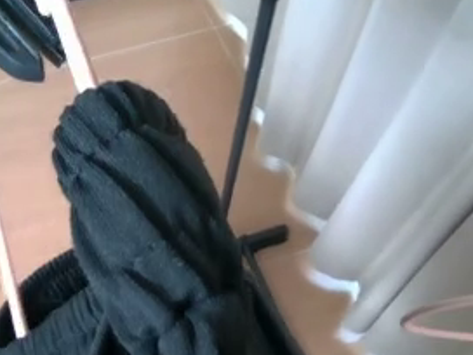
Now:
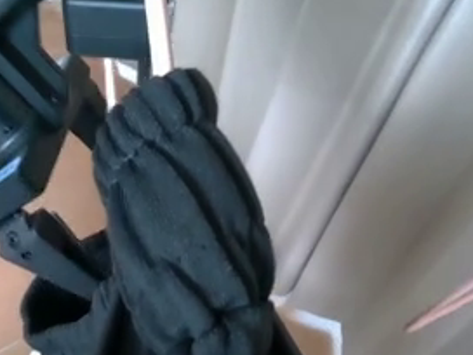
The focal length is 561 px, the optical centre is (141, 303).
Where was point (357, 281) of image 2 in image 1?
[441, 337]
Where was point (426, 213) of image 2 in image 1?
out of view
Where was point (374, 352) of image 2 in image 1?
out of view
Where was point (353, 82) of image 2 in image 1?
out of view
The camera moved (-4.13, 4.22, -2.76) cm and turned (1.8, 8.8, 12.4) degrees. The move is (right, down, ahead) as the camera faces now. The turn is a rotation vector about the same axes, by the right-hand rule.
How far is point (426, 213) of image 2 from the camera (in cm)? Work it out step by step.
In image 1: out of view, so can't triangulate
Depth by eye ~ 95.8 cm
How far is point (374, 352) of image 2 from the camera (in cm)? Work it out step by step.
In image 1: out of view, so can't triangulate
Depth by eye ~ 122.5 cm
